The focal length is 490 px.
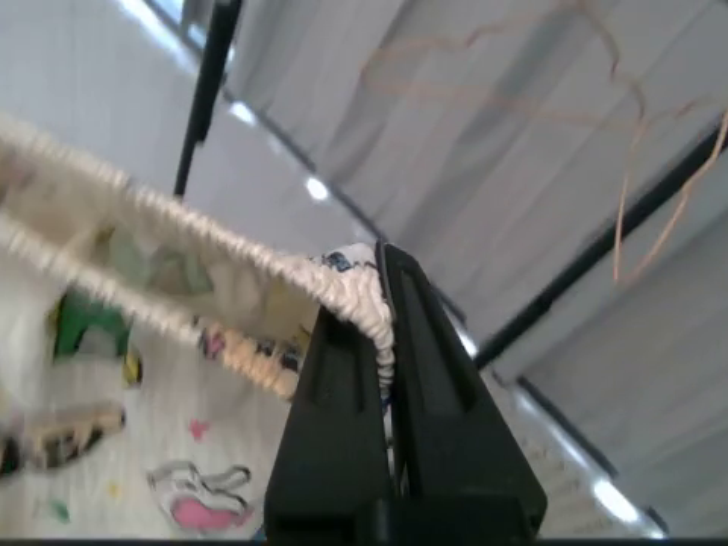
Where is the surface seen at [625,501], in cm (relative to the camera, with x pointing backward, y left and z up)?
(-149.3, -77.2, -67.6)

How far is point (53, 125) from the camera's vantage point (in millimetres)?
1466

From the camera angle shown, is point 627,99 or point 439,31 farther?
point 439,31

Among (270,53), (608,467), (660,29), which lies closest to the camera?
(660,29)

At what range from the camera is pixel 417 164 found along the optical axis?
1.653 metres

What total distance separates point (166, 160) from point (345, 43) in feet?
2.362

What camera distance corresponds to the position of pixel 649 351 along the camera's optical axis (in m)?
1.385

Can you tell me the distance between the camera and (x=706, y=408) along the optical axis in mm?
1340

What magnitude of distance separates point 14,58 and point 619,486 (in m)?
2.375

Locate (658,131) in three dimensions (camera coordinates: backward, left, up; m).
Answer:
(-1.230, -0.712, 0.344)

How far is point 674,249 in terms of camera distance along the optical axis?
1.224 metres

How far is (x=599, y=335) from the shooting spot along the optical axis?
1428 mm

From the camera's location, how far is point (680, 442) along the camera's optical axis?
1.391 m

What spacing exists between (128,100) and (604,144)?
5.049 ft

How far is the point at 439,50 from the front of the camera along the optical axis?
1487 millimetres

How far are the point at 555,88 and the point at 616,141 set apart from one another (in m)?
0.211

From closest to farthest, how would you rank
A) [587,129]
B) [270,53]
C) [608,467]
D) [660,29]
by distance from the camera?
[660,29]
[587,129]
[608,467]
[270,53]

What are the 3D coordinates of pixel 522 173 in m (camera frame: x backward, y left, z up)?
(-1.468, -0.460, 0.290)

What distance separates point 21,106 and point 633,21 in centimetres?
172.3

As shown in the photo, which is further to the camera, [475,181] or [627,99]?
[475,181]

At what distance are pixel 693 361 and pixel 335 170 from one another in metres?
1.246

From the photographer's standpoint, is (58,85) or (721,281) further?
(58,85)

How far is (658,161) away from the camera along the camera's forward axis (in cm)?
123.3
